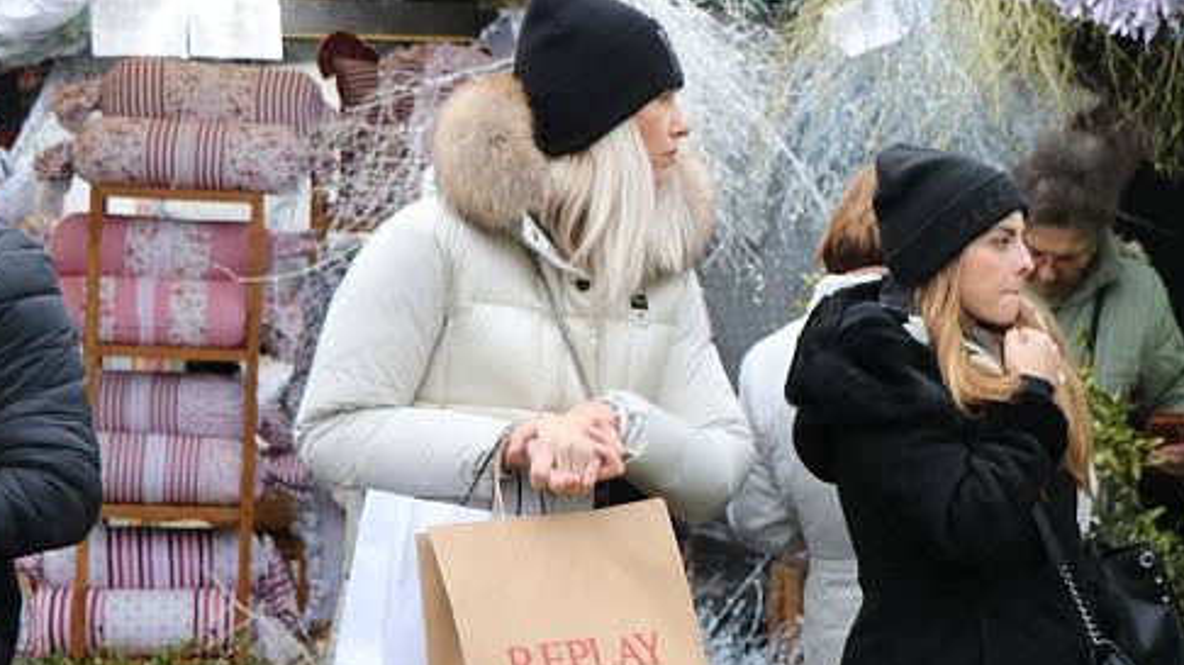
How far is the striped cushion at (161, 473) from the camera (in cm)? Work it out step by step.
Endpoints: (101, 467), (241, 471)
Real size: about 31.1 cm
Apparent size = sqrt((241 - 101)^2 + (471 - 467)^2) = 140 px
Focal length: about 2330 px
Depth = focal length * real size / apparent size = 2330 * 31.1 / 140 = 517.6 cm
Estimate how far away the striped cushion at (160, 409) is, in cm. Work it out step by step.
Endpoints: (93, 399), (243, 408)
Real size: about 33.7 cm
Apparent size = sqrt((243 - 93)^2 + (408 - 399)^2) = 150 px
Depth = focal length * real size / apparent size = 2330 * 33.7 / 150 = 523.5 cm
